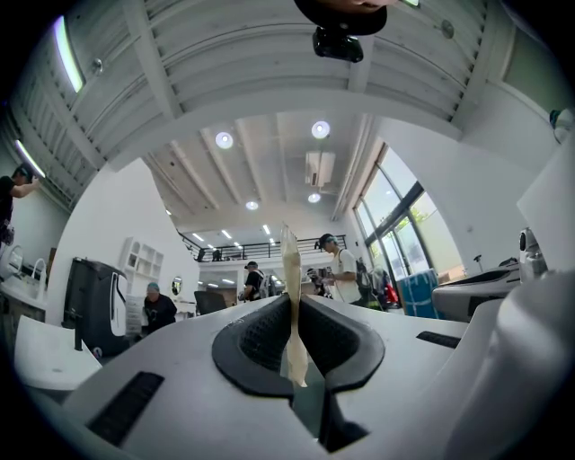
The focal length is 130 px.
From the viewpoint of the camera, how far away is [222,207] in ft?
21.884

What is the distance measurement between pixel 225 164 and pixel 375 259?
6.959 metres

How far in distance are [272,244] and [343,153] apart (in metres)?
4.972

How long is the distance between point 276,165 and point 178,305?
584.3cm

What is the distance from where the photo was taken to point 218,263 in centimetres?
568.3

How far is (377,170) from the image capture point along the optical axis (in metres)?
3.848

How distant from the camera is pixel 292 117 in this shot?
354.5cm

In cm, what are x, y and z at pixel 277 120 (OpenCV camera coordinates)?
(-39.9, -344.3, 361.9)

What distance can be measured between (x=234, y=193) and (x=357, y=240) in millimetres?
5905

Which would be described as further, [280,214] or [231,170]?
[280,214]

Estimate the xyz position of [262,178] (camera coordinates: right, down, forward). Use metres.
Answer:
(-1.202, -2.276, 5.773)

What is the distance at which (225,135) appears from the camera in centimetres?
318.4

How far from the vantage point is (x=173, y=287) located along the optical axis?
2.902 m

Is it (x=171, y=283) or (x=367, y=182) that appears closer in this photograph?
(x=171, y=283)

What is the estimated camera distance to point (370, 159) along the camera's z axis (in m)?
3.645

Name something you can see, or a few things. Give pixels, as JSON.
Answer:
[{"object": "tube", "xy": [294, 296]}]

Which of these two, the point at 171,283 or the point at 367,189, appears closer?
the point at 171,283

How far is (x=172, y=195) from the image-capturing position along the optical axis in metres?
5.264
